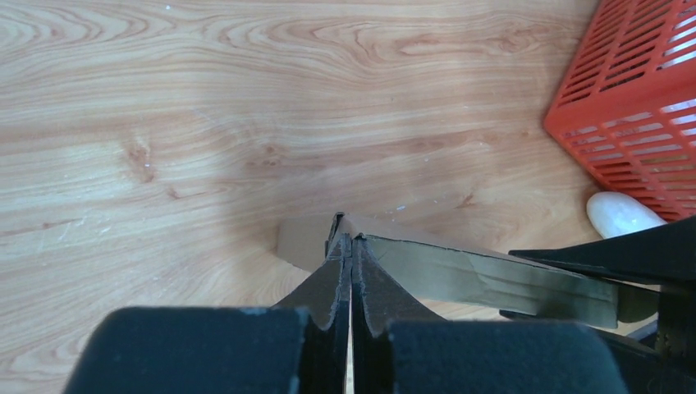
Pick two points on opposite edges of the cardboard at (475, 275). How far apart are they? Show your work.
Physical span ≈ 23.0 cm
Edge pixels: (279, 230), (617, 308)
Apparent span = √((617 − 279)² + (308 − 230)²) = 347 px
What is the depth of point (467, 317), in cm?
34.0
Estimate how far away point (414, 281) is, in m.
0.167
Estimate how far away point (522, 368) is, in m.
0.030
